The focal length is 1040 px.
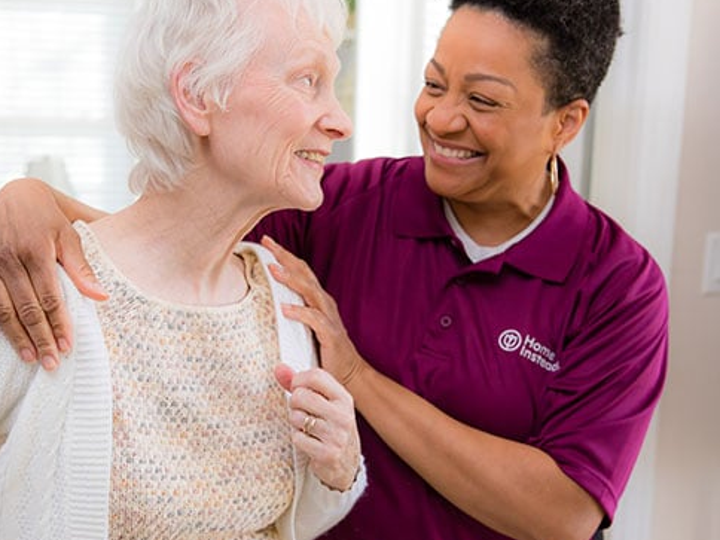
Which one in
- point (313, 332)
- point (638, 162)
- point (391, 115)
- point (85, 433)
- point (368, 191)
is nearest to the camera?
point (85, 433)

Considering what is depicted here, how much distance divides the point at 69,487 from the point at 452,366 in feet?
1.73

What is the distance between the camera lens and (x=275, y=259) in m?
1.23

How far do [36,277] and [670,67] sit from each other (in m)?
1.33

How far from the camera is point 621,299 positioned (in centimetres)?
133

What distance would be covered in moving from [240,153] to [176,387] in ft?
0.79

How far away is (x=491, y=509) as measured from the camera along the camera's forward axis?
48.6 inches

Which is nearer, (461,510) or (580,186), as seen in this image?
(461,510)

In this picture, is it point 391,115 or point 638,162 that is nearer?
point 638,162

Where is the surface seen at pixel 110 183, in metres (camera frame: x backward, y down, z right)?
(-4.18, -0.35, -1.01)

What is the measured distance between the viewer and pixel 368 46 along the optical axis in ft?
10.3

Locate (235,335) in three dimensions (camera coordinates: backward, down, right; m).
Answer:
(-1.08, 0.07, -0.13)

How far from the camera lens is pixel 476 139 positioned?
1312mm

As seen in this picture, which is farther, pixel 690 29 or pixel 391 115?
pixel 391 115

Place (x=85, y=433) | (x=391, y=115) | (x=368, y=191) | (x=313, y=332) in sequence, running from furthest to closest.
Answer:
(x=391, y=115) → (x=368, y=191) → (x=313, y=332) → (x=85, y=433)

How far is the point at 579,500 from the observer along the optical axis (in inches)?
49.5

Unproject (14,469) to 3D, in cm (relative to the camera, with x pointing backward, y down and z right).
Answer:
(-97, 19, -33)

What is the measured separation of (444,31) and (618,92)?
2.30ft

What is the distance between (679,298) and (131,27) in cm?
131

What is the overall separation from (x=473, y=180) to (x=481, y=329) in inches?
7.3

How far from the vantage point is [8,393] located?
0.98 meters

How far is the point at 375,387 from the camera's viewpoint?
1.22 meters

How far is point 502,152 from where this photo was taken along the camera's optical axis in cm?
132
